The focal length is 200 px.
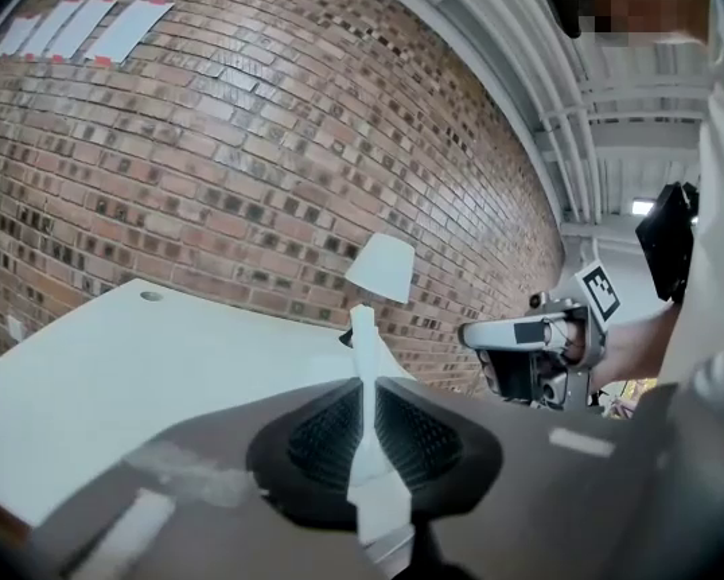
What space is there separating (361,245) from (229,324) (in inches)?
19.27

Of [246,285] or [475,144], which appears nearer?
[246,285]

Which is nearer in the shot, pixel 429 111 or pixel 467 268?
pixel 429 111

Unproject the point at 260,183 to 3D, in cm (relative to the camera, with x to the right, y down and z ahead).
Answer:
(-29.9, -30.8, 51.2)

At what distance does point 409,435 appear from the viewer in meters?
0.082

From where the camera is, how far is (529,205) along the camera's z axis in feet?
4.278

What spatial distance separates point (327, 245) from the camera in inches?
25.97

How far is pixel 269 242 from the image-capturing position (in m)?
0.573

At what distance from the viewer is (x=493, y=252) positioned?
44.97 inches

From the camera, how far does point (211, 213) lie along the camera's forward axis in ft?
1.551

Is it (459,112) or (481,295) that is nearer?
(459,112)

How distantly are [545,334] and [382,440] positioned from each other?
0.167 metres

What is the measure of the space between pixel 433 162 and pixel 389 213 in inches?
13.68

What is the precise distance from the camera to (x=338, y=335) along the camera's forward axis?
69.4cm

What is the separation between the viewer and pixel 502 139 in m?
0.975

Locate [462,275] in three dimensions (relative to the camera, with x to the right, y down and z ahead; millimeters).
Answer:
(544, -76, 1031)

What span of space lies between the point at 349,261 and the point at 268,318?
33.0 cm

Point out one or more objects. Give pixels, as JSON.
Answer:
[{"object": "tissue", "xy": [364, 368]}]
